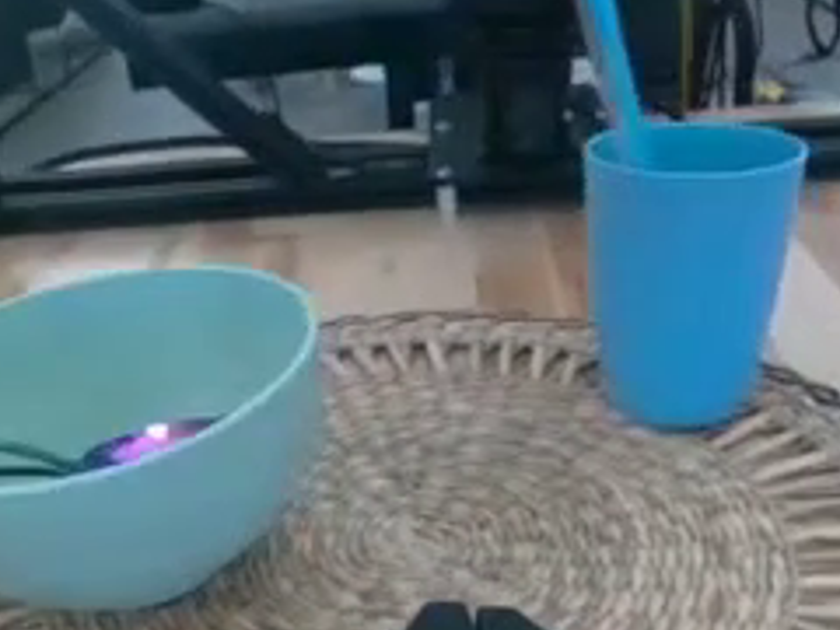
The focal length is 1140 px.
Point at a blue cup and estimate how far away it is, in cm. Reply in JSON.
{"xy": [694, 211], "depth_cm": 39.2}
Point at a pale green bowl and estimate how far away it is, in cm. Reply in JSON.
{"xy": [120, 351], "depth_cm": 43.0}
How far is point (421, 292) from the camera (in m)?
0.601
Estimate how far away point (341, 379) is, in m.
0.511
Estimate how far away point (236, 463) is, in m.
0.321
